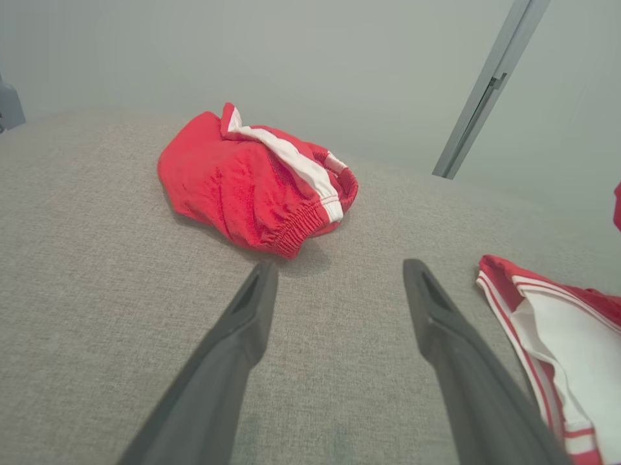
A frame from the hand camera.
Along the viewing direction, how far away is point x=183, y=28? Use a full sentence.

Measured from the camera, point x=183, y=28 is 62.6 cm away.

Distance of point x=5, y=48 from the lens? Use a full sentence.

From the look of it, point x=5, y=48 is 66.7 cm from the camera.

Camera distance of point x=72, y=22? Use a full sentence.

Seen from the camera, point x=72, y=22 lies at a depth of 62.9 cm.

